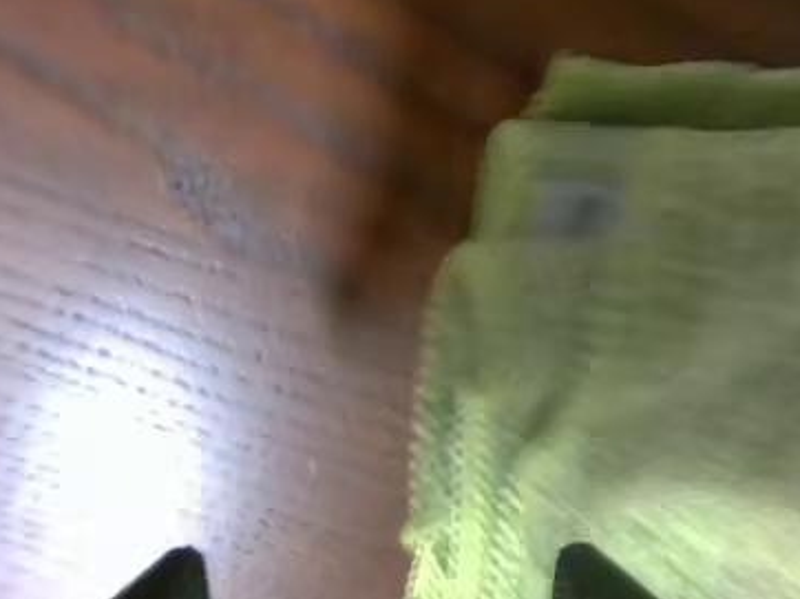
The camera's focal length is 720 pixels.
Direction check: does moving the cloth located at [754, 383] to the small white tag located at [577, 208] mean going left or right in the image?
left
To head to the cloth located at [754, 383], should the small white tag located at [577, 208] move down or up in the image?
down
